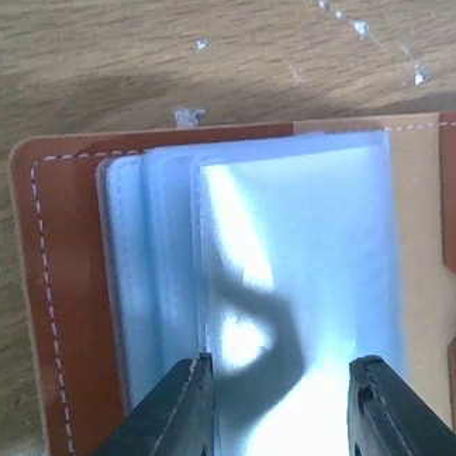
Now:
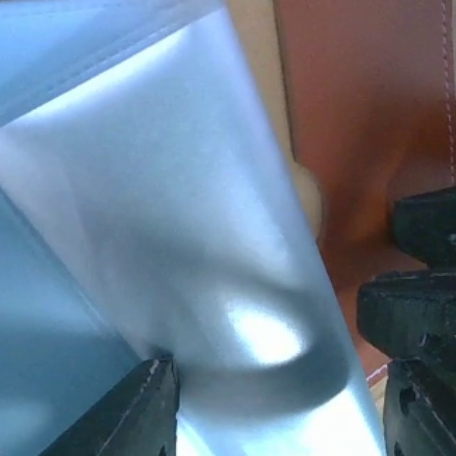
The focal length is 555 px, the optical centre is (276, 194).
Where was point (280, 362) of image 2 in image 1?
hidden
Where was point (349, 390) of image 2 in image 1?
out of view
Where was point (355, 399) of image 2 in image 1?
out of view
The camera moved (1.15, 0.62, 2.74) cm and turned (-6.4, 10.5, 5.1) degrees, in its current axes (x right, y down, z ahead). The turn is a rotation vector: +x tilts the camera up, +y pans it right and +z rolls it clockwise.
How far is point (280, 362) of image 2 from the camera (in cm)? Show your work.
Match in image 1: hidden, so can't triangulate
Depth ≈ 10.4 cm
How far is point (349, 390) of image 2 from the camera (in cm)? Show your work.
Match in image 1: out of view, so can't triangulate
Depth ≈ 11.2 cm
